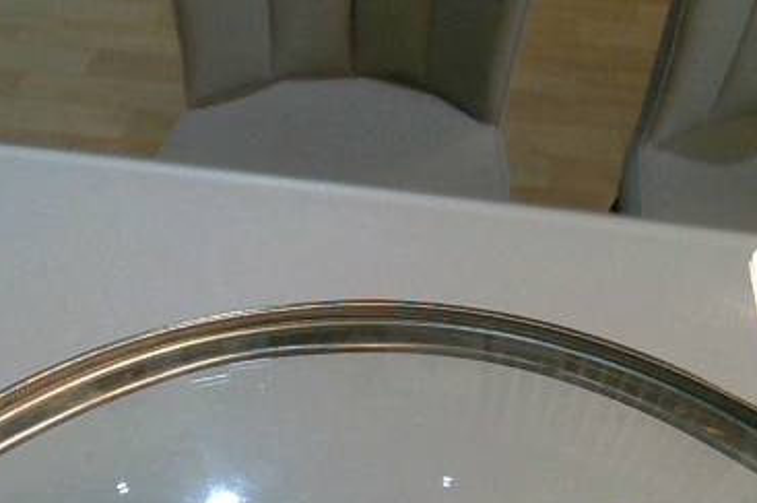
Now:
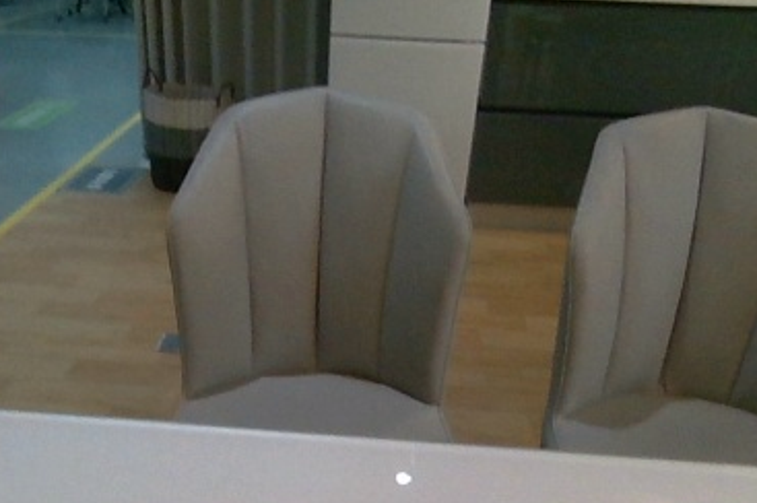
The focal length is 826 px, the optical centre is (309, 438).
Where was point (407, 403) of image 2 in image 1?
[457, 121]
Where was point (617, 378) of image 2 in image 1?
[734, 97]
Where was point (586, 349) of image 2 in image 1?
[698, 55]
